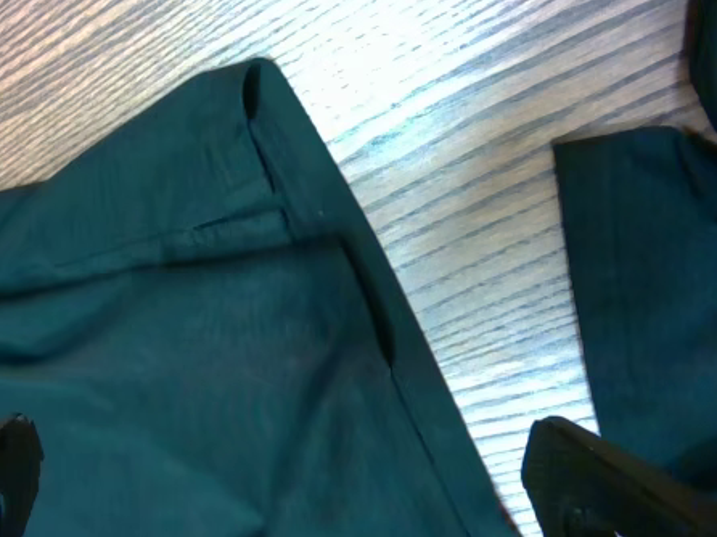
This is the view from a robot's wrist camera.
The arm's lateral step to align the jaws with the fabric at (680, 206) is 14 centimeters right.
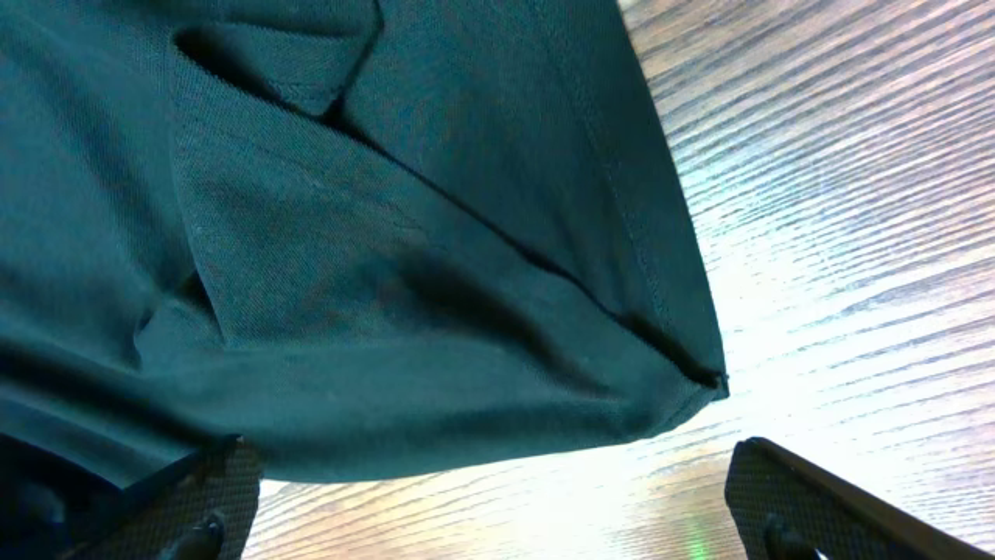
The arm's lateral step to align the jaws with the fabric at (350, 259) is 5 centimeters left.
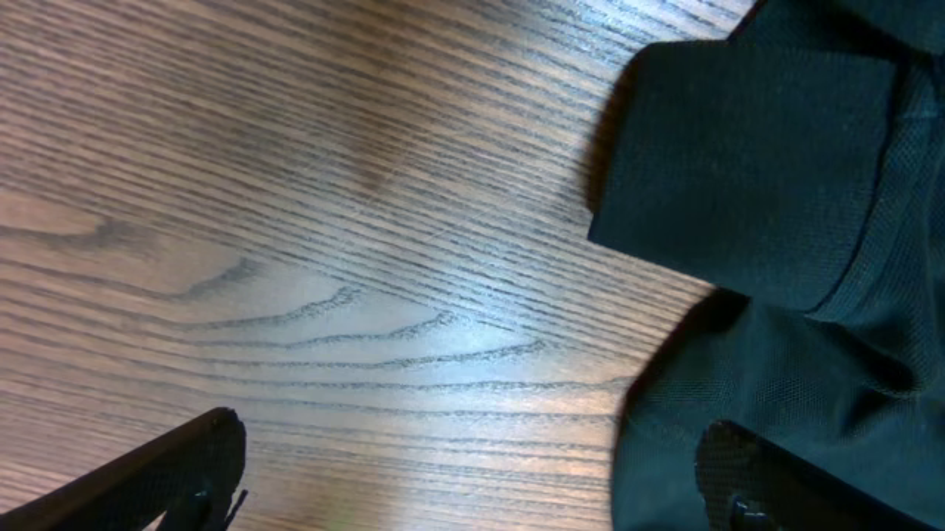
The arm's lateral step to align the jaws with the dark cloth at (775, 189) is 7 centimeters right.
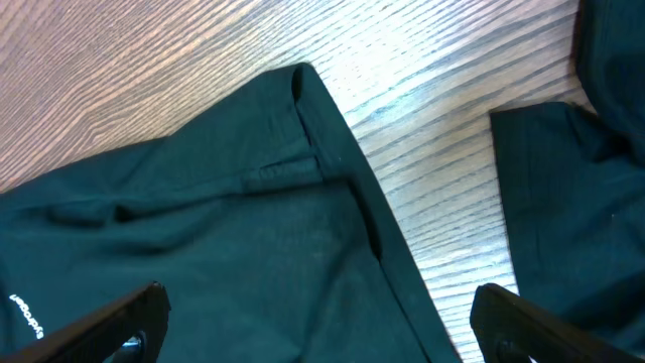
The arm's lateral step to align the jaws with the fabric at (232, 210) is 7 centimeters left.
